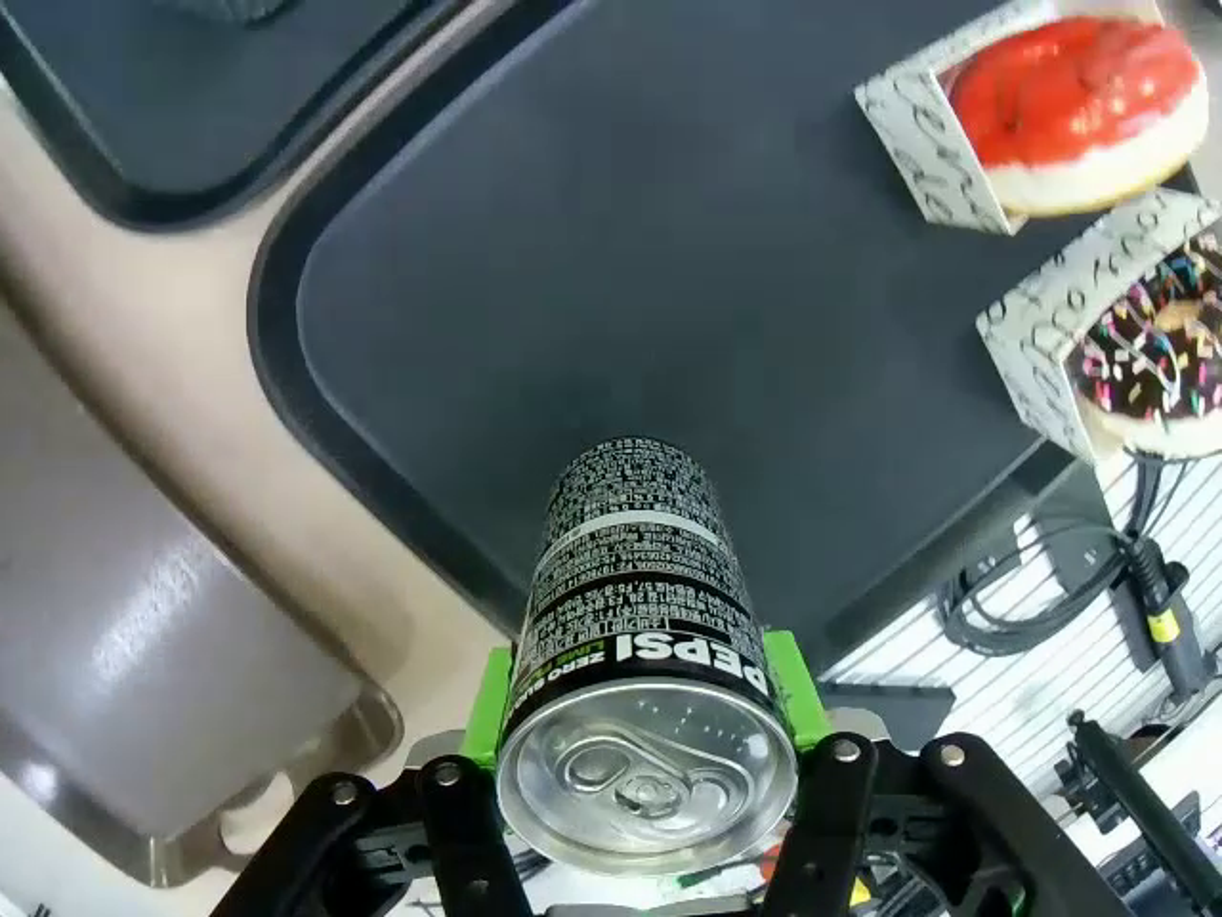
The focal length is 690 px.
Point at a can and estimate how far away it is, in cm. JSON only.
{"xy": [646, 763], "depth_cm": 10.8}
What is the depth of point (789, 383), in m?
0.241
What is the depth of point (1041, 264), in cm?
22.7
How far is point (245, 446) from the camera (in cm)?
23.2
